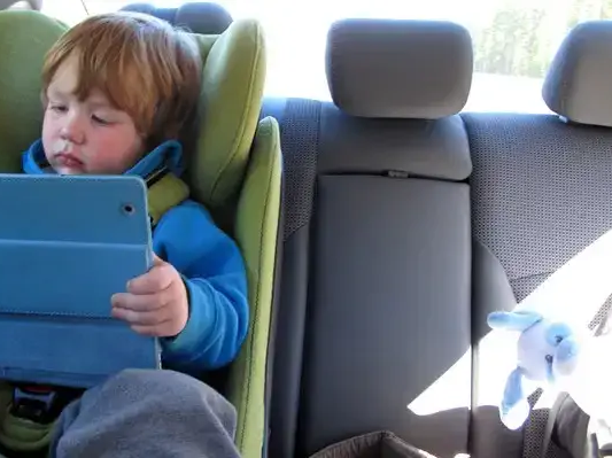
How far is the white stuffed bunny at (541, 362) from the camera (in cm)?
137.5
